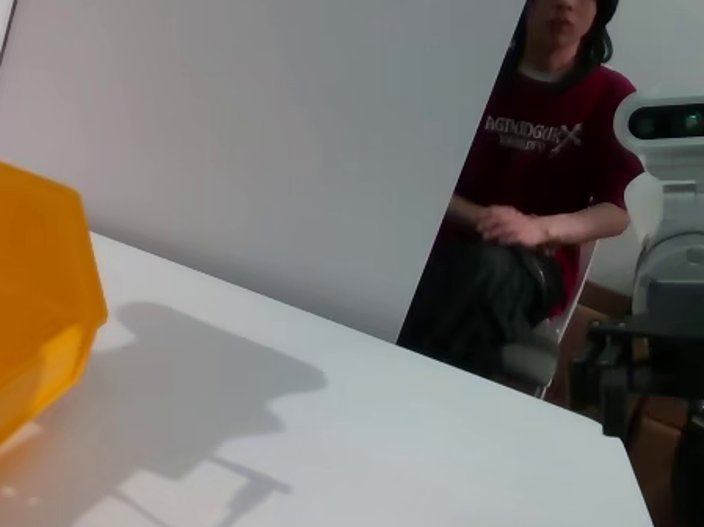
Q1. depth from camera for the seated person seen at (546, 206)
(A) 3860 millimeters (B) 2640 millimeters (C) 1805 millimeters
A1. (C) 1805 millimeters

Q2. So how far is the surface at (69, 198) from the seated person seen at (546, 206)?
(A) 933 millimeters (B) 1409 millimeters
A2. (B) 1409 millimeters

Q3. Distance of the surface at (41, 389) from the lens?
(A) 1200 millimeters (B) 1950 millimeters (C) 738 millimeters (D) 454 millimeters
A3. (D) 454 millimeters

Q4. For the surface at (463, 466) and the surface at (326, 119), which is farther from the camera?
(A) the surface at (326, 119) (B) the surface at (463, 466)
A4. (A) the surface at (326, 119)

